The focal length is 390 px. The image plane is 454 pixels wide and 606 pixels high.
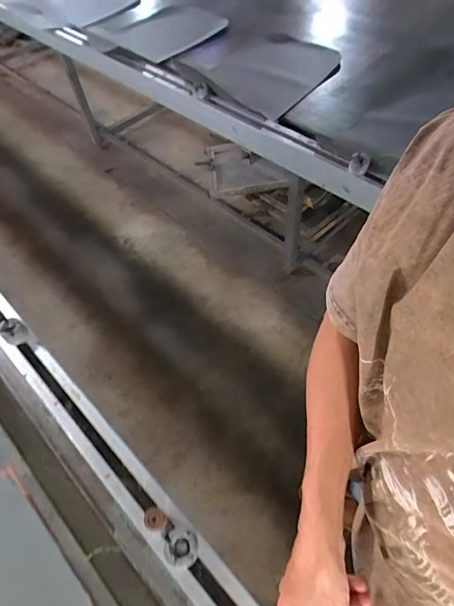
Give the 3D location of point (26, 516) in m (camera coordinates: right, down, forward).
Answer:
(-0.284, 0.302, 0.555)

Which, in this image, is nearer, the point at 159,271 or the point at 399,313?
the point at 399,313

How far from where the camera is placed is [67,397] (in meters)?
0.597

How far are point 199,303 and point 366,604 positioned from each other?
1215 millimetres

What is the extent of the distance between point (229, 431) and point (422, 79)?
1165 mm

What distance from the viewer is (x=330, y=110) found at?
38.28 inches

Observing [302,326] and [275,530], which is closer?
[275,530]

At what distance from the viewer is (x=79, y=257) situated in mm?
1726

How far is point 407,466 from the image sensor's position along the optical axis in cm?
31.6

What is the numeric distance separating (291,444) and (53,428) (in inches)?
34.15

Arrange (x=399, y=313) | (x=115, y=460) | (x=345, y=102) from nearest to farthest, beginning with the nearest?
(x=399, y=313) → (x=115, y=460) → (x=345, y=102)

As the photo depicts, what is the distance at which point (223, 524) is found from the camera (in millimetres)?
1133

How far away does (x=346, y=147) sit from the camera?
0.866 meters

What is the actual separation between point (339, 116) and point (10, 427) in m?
1.284

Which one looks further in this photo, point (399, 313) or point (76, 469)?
point (76, 469)

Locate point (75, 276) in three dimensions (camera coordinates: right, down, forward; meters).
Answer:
(-0.656, -0.115, 1.697)

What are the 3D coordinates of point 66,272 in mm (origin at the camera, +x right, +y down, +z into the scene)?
(-688, -129, 1682)

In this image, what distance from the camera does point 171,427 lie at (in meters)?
1.287

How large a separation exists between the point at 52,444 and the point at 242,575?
0.774m

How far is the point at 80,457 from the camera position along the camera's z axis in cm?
55.6

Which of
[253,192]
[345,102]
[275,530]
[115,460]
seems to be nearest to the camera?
[115,460]

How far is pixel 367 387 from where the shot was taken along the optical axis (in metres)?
0.364

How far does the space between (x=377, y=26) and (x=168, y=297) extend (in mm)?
1127
